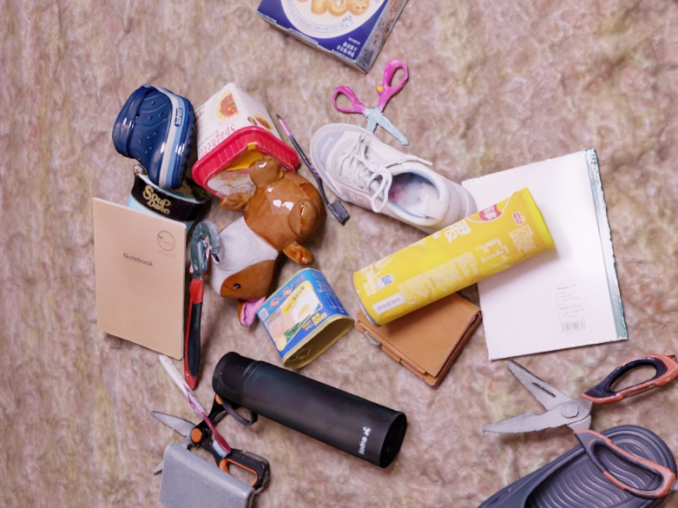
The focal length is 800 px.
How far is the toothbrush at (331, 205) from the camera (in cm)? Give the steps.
Opposite edges: (275, 115), (348, 220)
Actual size across the view ≈ 16.5 cm
Size in the image = √((348 - 275)² + (220 - 115)²) = 128 px
Depth = focal length · actual size / size in the image = 800 · 16.5 / 128 = 103.1 cm
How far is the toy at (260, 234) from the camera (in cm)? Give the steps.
Opposite edges: (311, 183), (213, 291)
Actual size across the view ≈ 18.5 cm
Size in the image = √((311 - 213)² + (291 - 183)²) = 146 px
Depth = focal length · actual size / size in the image = 800 · 18.5 / 146 = 101.4 cm
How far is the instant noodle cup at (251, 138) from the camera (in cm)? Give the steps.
Opposite edges: (229, 83), (293, 171)
Actual size across the view ≈ 14.3 cm
Size in the image = √((293 - 229)² + (171 - 83)²) = 109 px
Depth = focal length · actual size / size in the image = 800 · 14.3 / 109 = 105.0 cm
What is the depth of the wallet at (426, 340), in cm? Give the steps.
Opposite edges: (357, 313), (444, 376)
Actual size across the view ≈ 12.6 cm
Size in the image = √((444 - 357)² + (376 - 313)²) = 107 px
Depth = focal length · actual size / size in the image = 800 · 12.6 / 107 = 94.2 cm
